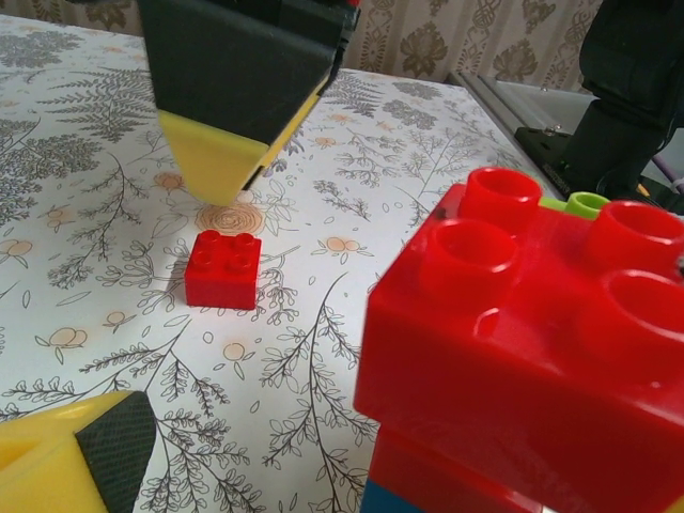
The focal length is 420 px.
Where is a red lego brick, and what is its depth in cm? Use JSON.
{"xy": [221, 269], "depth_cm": 19.0}
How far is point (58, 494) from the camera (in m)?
0.066
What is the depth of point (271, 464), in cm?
14.6
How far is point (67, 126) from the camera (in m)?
0.301
